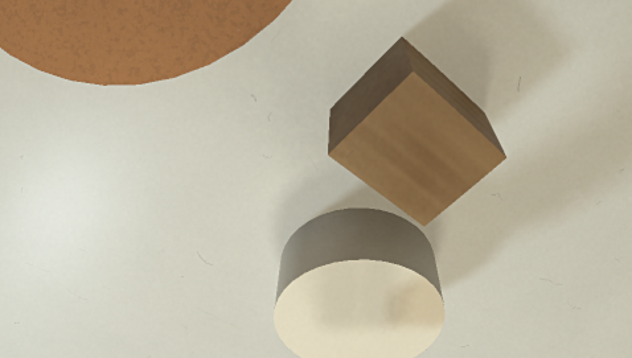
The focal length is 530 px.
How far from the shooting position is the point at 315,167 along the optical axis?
125 mm

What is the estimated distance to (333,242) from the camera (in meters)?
0.122

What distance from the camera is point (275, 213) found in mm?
133

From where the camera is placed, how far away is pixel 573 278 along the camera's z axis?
14.3 centimetres

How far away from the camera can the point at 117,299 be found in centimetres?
15.5

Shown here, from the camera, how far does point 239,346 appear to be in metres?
0.165

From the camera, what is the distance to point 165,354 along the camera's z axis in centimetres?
17.0

